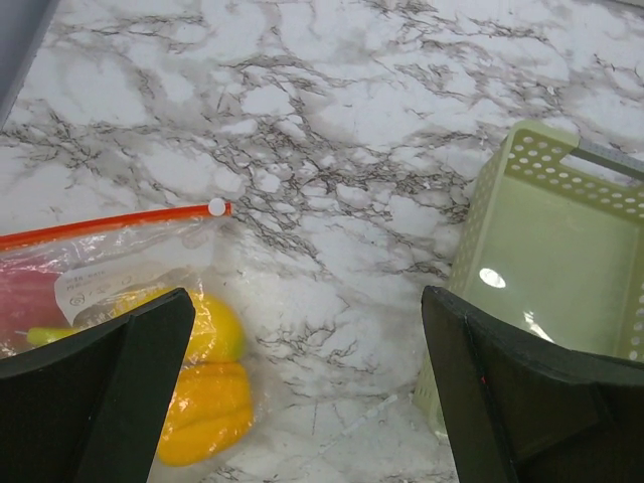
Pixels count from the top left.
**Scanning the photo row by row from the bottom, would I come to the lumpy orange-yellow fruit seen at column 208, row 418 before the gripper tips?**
yes

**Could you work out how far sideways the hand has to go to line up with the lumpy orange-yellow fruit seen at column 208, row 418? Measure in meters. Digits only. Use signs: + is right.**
-0.084

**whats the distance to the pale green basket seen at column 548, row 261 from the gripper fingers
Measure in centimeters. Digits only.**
36.8

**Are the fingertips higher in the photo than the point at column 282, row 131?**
no

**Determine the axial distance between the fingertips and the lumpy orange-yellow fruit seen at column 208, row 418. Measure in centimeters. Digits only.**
1.3

